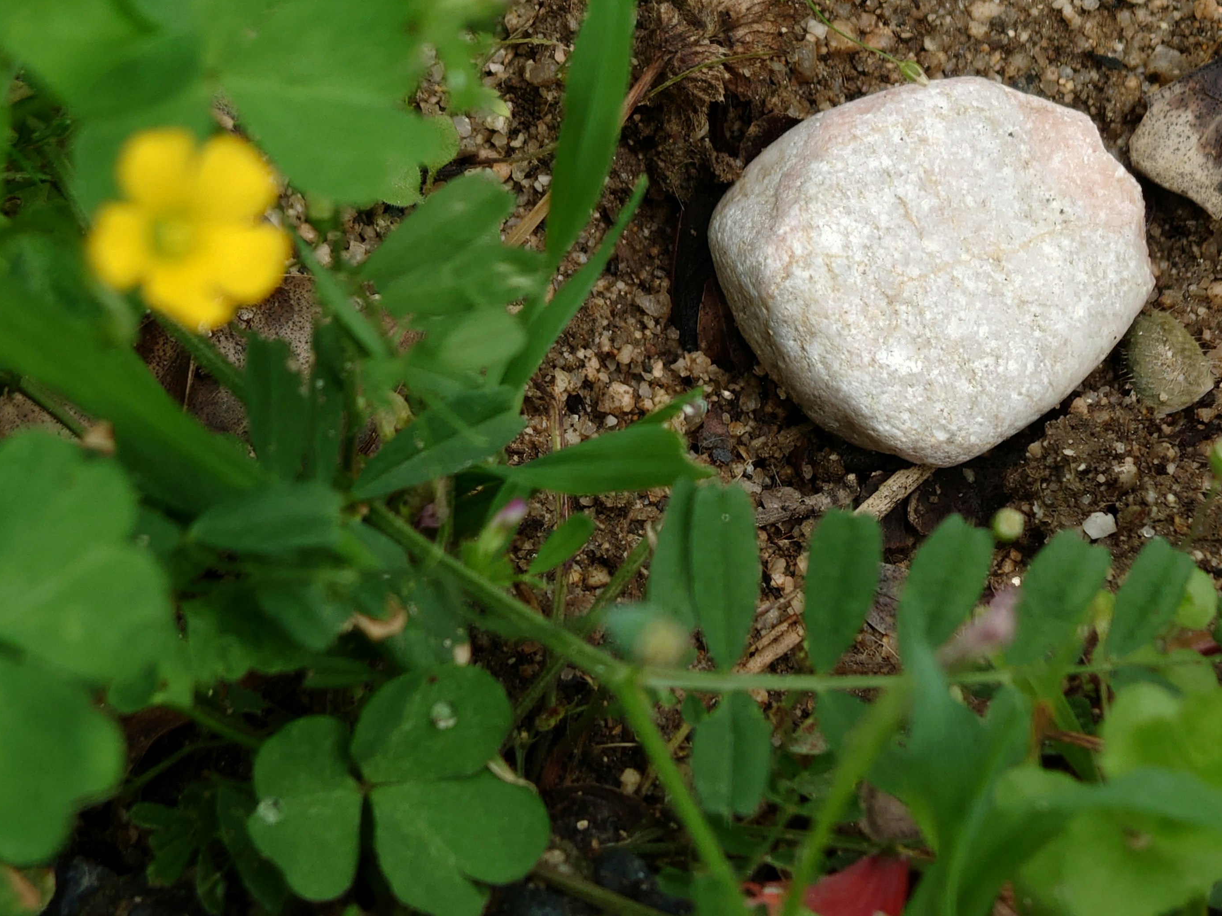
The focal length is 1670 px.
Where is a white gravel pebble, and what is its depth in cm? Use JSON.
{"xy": [932, 262], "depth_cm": 14.1}
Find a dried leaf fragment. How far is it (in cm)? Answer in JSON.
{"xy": [1220, 124], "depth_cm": 15.2}
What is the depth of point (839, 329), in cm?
13.9
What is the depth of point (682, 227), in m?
0.15
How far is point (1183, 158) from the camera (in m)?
0.15
